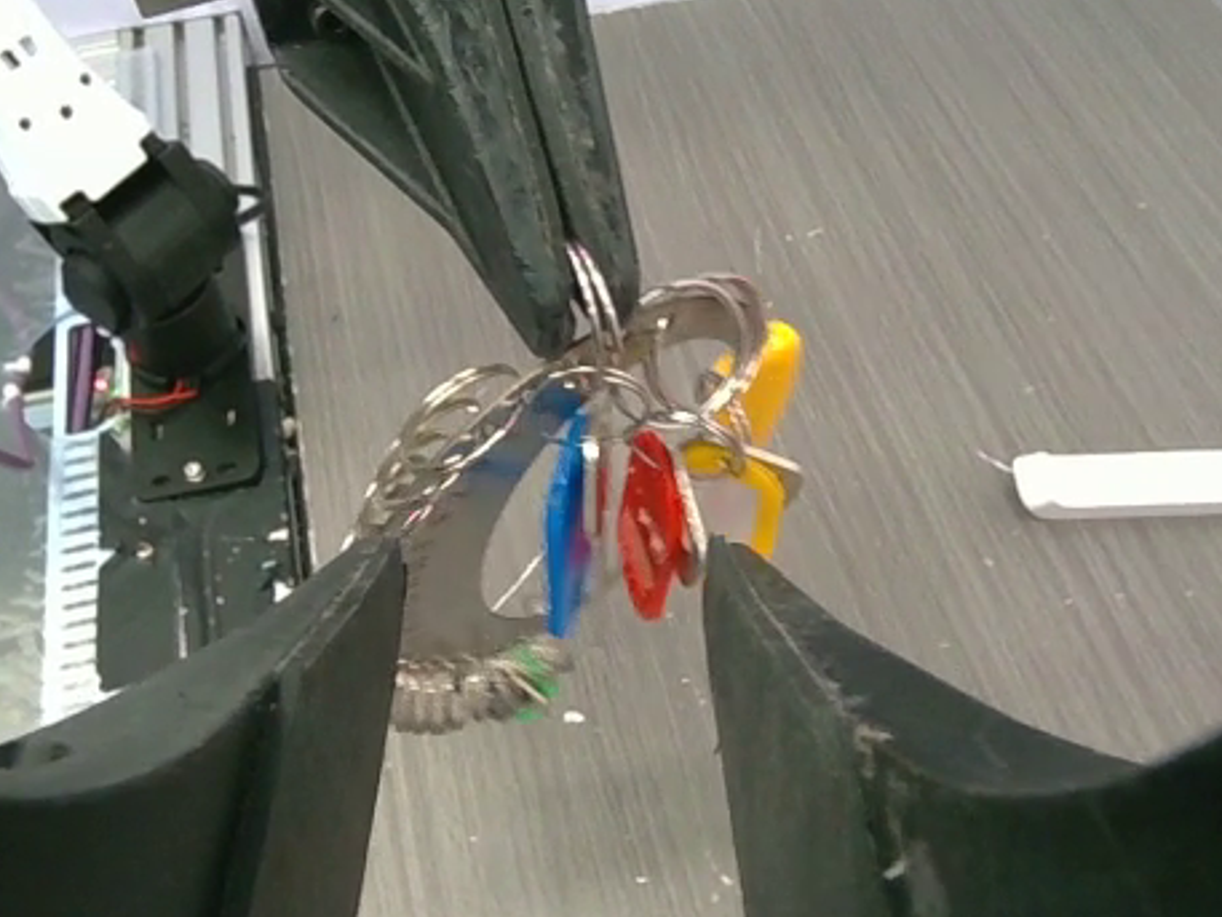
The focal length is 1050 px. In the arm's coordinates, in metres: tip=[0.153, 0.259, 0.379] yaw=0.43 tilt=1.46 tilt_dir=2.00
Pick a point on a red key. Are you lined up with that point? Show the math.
Red key: pixel (653, 519)
Where the gripper would land if it went straight down: (551, 606)
Error right in the picture ≈ 0.015 m
Error up in the picture ≈ 0.009 m
Picture right, in the arm's axes = (cos(yaw), sin(yaw)) = (cos(0.43), sin(0.43)) = (0.909, 0.417)
Picture up, in the arm's axes = (-sin(yaw), cos(yaw)) = (-0.417, 0.909)
Move = error right × picture right + error up × picture up = 0.015 × (0.909, 0.417) + 0.009 × (-0.417, 0.909) = (0.010, 0.014) m
Target = tip + move = (0.153, 0.259) + (0.010, 0.014) = (0.163, 0.273) m
Distance to move = √(0.010² + 0.014²) = 0.017 m
Lined up (within 0.02 m)? 0.017 < 0.02, so yes
